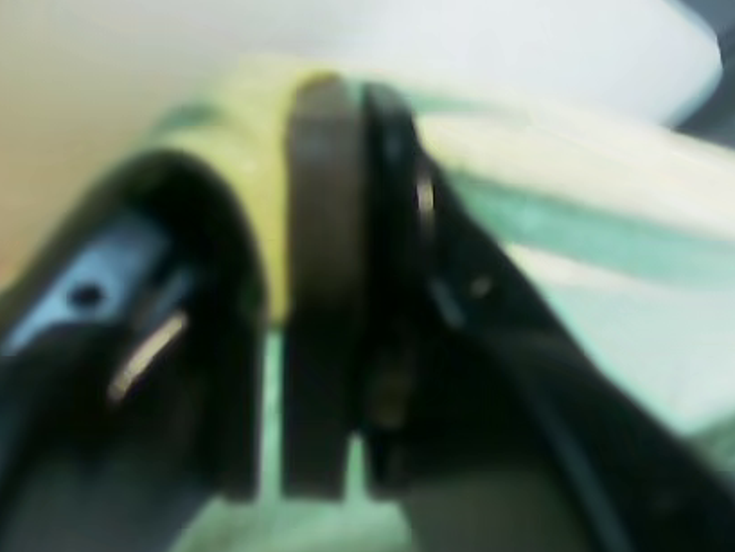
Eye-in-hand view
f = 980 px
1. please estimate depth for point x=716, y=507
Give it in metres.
0.07m from the camera.
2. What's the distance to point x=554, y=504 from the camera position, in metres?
0.07m, roughly.
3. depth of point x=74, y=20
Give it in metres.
I'd estimate 0.57m.
